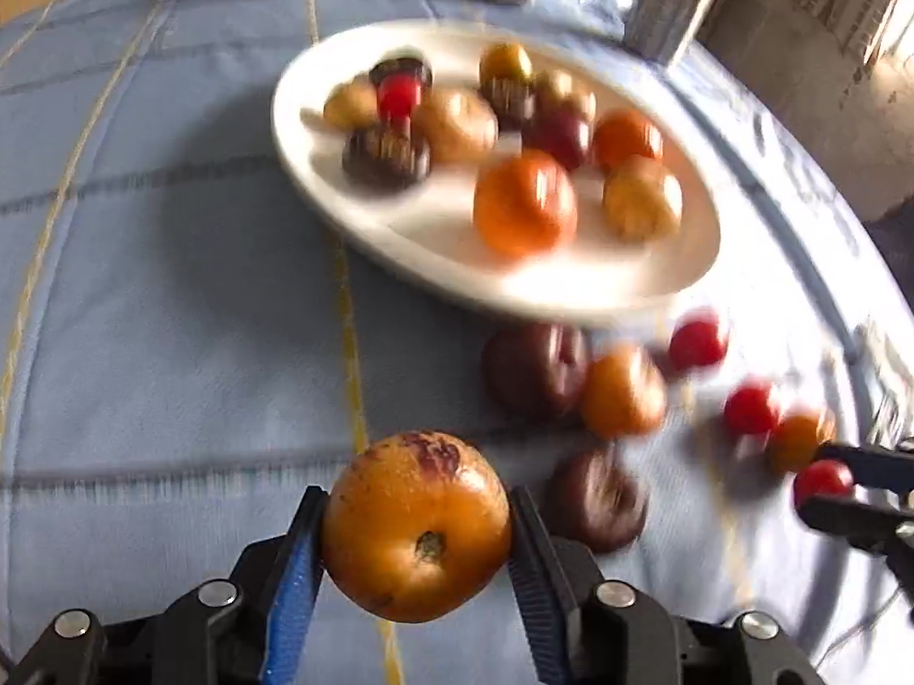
Operator: Locate the blue checked tablecloth with one point.
Robot: [99, 331]
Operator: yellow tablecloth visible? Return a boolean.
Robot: false
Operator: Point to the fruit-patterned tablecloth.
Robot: I don't see a fruit-patterned tablecloth.
Operator: Does this frame include the mottled orange fruit? Return a boolean.
Robot: true
